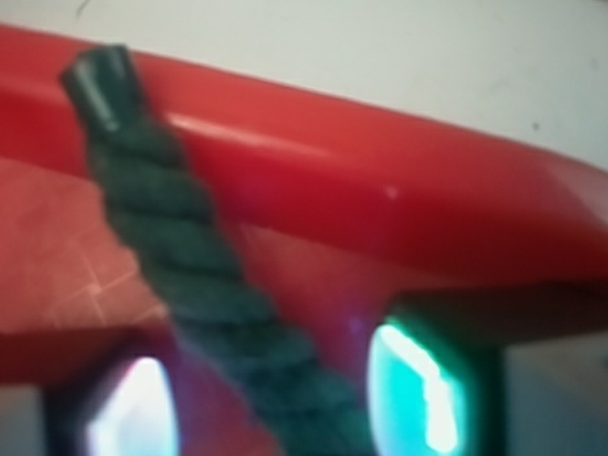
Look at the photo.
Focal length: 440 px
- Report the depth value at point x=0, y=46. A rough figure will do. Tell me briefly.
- About 0.06m from the camera.
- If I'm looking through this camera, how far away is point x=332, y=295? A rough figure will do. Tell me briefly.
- Roughly 0.07m.
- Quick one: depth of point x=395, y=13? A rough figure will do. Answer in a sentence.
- Its depth is about 0.08m.
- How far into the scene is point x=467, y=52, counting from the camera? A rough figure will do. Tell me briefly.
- Approximately 0.08m.
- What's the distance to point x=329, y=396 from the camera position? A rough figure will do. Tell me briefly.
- About 0.06m.
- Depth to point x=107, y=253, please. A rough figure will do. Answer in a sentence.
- That's 0.07m.
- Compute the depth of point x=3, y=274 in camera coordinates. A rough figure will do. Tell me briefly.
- Around 0.07m.
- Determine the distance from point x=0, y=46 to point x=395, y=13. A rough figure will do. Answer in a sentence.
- The distance is about 0.07m.
